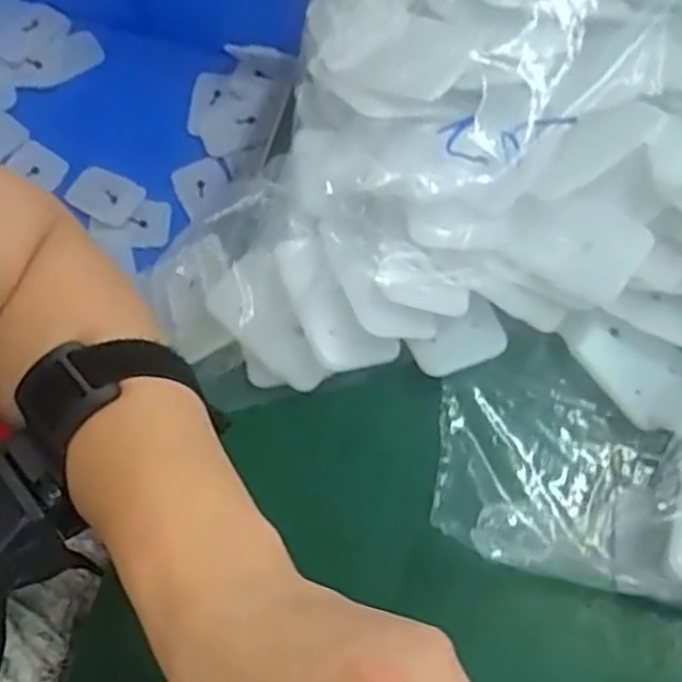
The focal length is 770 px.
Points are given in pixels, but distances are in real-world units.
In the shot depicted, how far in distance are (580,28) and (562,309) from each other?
12.3 centimetres

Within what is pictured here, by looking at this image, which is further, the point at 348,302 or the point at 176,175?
the point at 176,175

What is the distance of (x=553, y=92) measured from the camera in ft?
1.125

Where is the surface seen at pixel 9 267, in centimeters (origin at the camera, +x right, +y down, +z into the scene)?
(-12.6, -2.7, 30.0)

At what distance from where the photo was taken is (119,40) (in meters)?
0.744

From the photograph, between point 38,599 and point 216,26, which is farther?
point 216,26

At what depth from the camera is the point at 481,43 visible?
34.9cm

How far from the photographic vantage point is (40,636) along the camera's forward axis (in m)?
0.362

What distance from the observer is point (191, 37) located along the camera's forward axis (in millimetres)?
724

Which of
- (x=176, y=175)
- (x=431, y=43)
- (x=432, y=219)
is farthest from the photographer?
(x=176, y=175)

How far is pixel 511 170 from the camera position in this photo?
327mm

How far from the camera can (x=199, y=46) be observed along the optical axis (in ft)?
2.385

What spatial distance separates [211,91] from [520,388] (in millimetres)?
491

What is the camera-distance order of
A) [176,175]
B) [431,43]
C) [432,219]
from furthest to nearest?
[176,175] > [431,43] > [432,219]

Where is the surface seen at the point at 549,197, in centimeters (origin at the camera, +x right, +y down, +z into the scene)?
(9.1, -6.1, 34.1)

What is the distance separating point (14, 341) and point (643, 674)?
29.0 centimetres

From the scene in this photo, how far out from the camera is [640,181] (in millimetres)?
340

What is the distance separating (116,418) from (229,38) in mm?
526

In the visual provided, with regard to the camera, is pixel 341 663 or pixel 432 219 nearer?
pixel 341 663

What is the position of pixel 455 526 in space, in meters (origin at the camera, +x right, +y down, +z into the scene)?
(0.049, 0.079, 0.318)

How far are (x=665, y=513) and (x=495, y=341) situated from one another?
0.350ft

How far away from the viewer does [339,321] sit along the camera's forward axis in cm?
34.3

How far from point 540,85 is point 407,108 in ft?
0.189
